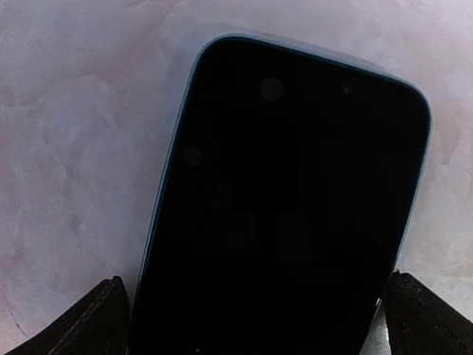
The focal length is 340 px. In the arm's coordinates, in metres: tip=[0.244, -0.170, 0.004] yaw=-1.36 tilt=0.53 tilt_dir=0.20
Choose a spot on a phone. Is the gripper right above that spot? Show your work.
Phone: pixel (292, 175)
Going straight down, the gripper lands at: (255, 299)
Gap right in the image ≈ 0.011 m
Gap up in the image ≈ 0.038 m
Image right, in the arm's axes = (cos(yaw), sin(yaw)) = (cos(-1.36), sin(-1.36)) = (0.209, -0.978)
Image up, in the arm's axes = (-sin(yaw), cos(yaw)) = (0.978, 0.209)
Move = gap right × image right + gap up × image up = 0.011 × (0.209, -0.978) + 0.038 × (0.978, 0.209) = (0.039, -0.003) m
Goal = tip + move = (0.244, -0.170) + (0.039, -0.003) = (0.283, -0.173) m
Length of the move = √(0.039² + (-0.003)²) = 0.039 m
Lined up (within 0.02 m)? 0.039 ≥ 0.02, so no
